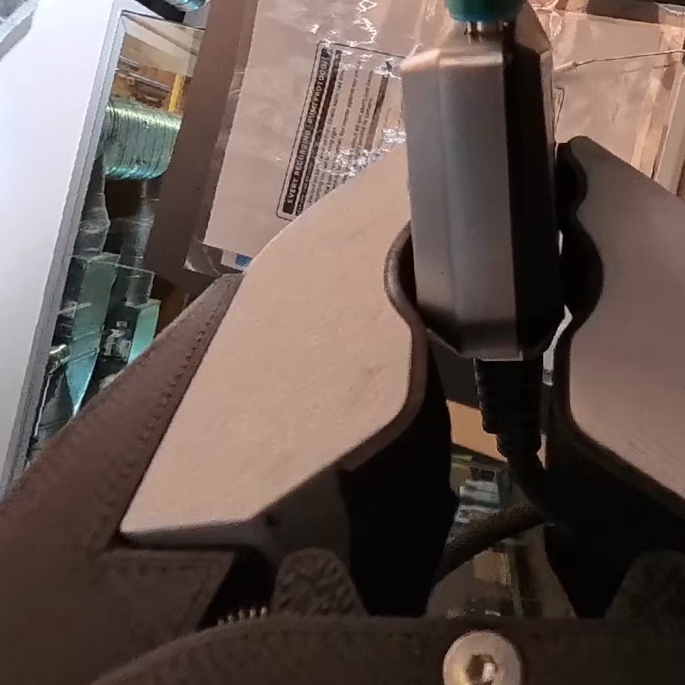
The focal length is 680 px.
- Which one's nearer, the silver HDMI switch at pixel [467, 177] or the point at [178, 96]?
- the silver HDMI switch at pixel [467, 177]
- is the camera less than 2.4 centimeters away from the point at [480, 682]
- no
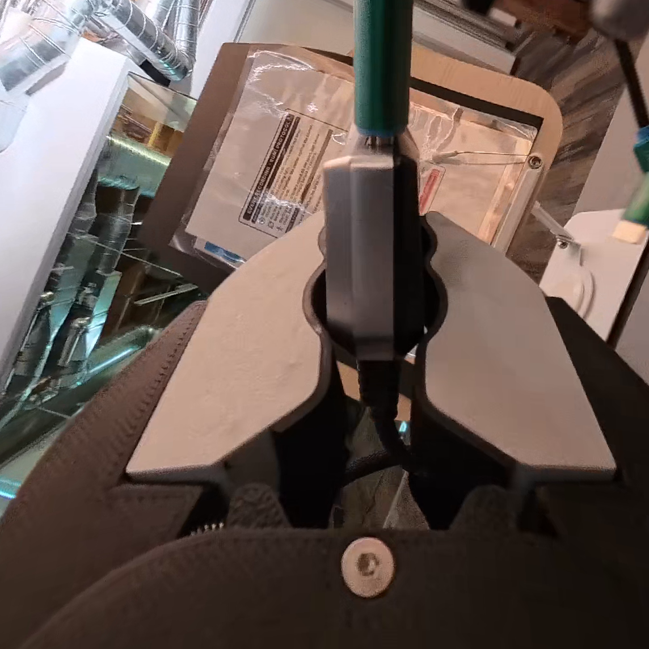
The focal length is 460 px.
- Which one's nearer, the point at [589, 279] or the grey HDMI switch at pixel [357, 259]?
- the grey HDMI switch at pixel [357, 259]
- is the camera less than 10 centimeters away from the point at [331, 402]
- yes
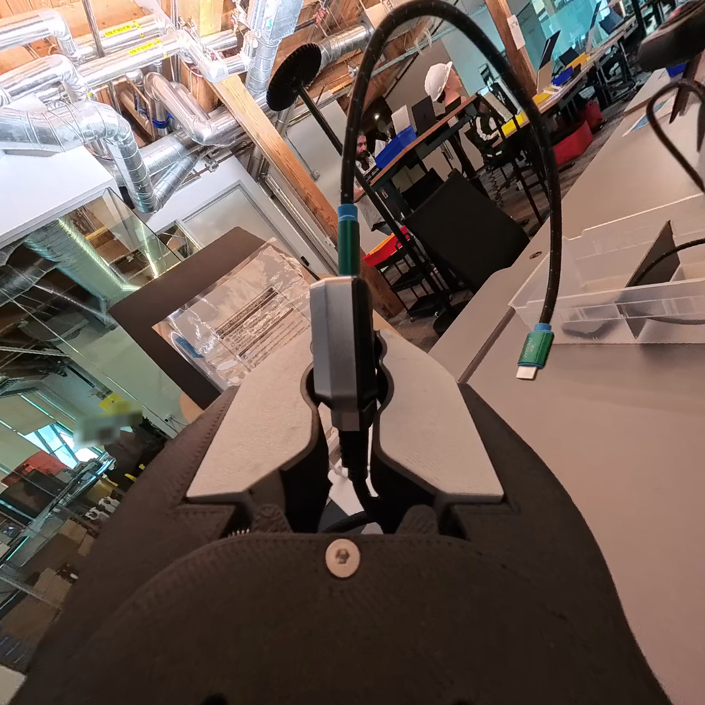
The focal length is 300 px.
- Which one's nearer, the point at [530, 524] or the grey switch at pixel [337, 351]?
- the point at [530, 524]
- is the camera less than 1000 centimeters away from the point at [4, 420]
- yes
